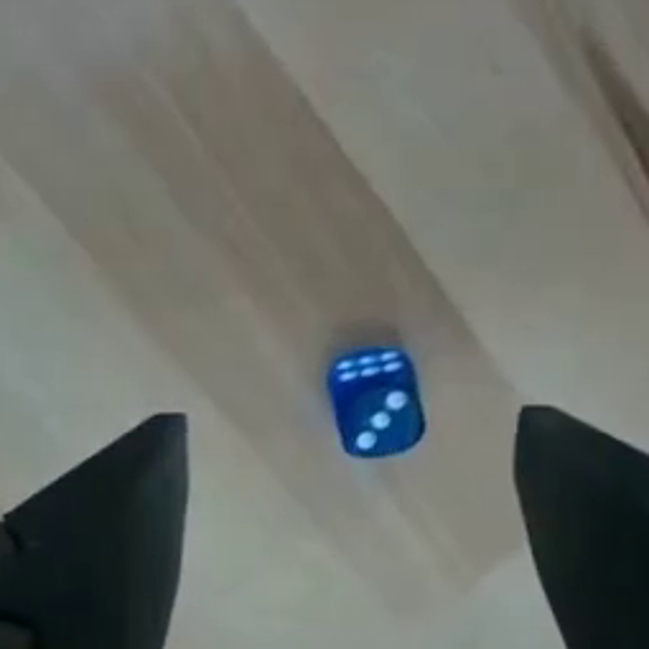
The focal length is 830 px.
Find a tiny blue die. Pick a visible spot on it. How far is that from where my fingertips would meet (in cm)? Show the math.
Where the fingertips would meet: at (371, 460), depth: about 10.9 cm
Tiny blue die: at (370, 403), depth: about 13.0 cm
Forward = object depth - fingertip depth = 13.0 - 10.9 = 2.1 cm
Right of the fingertips: about 0.2 cm
Down from the fingertips: about -0.5 cm
Distance = sqrt(forward^2 + right^2 + down^2) = sqrt(2.1^2 + 0.2^2 + (-0.5)^2) = 2.2 cm
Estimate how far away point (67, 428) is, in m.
0.146
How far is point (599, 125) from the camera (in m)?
0.129
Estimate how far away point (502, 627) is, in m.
0.158
